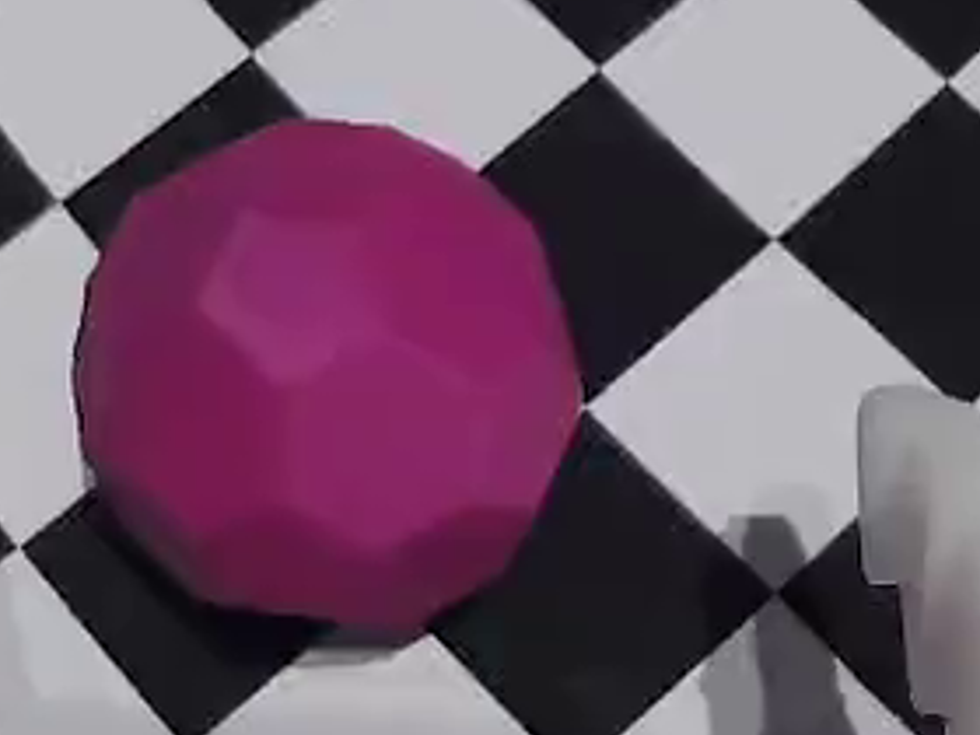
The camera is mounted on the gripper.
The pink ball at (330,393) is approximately 3 centimeters in width.
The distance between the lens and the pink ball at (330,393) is 11 centimeters.
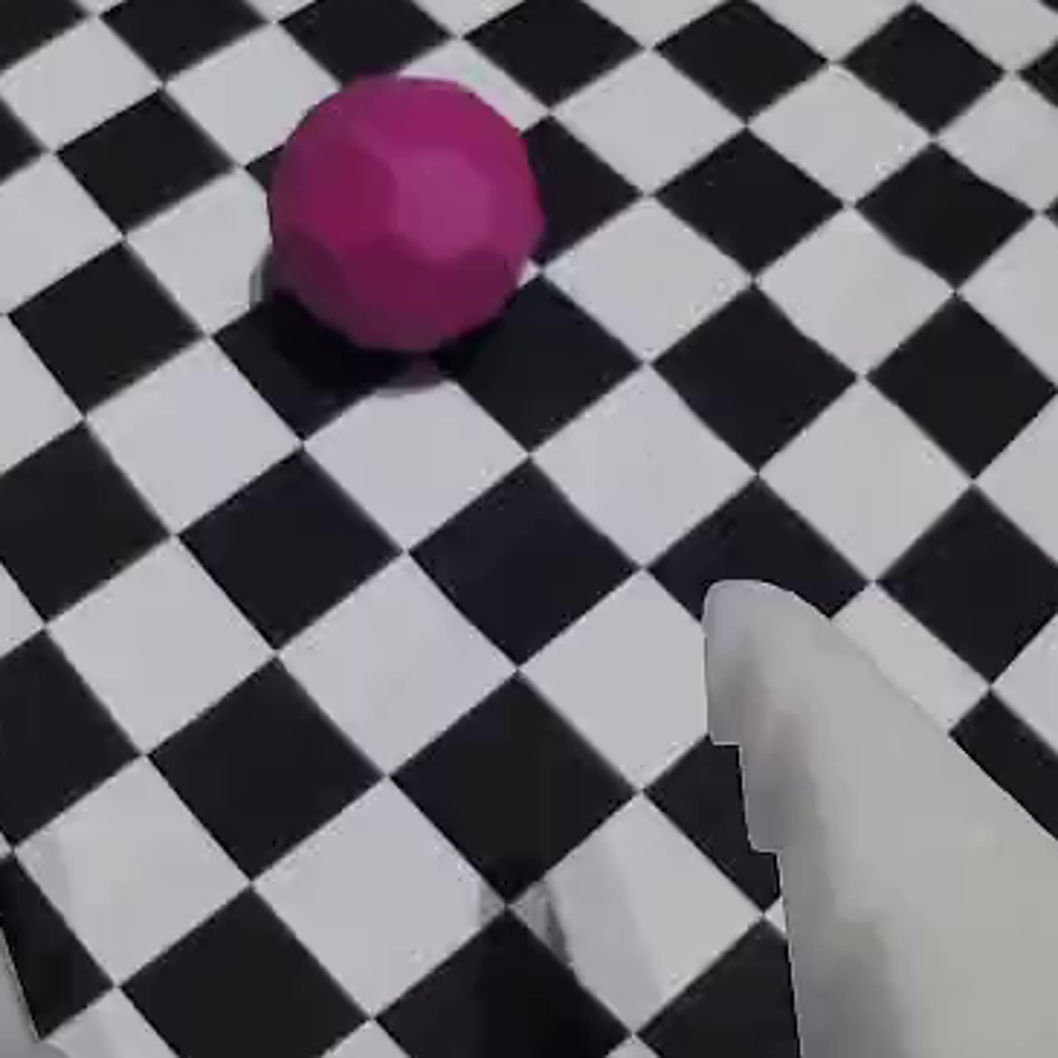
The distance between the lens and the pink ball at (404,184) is 18 centimeters.
